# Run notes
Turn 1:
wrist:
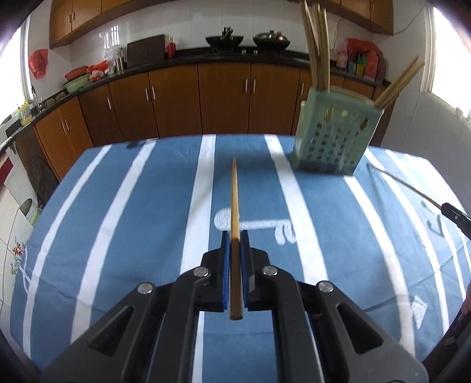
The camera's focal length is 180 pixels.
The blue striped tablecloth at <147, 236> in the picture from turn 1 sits 19.7 centimetres from the camera.
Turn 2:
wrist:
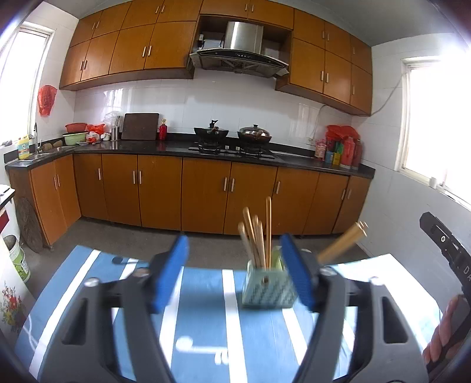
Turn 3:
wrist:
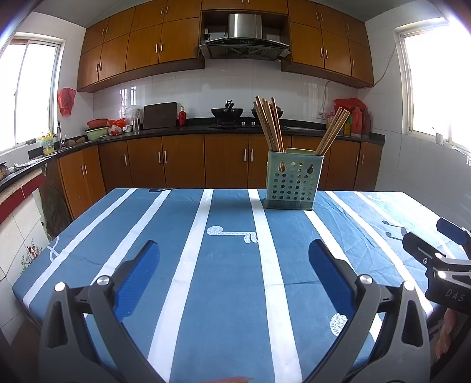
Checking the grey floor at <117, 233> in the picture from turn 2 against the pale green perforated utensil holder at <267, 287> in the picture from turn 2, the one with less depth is the pale green perforated utensil holder.
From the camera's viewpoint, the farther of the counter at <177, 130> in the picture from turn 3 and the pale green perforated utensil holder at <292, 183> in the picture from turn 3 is the counter.
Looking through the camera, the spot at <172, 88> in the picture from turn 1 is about 110.1 centimetres away.
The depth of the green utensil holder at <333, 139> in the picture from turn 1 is 24.1 centimetres.
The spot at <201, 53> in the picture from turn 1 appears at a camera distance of 127.9 centimetres.
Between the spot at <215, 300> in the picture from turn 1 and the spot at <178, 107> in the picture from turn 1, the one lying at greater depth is the spot at <178, 107> in the picture from turn 1.
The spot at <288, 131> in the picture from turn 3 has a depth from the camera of 142.4 centimetres.
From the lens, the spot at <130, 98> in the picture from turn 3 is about 172.9 centimetres away.
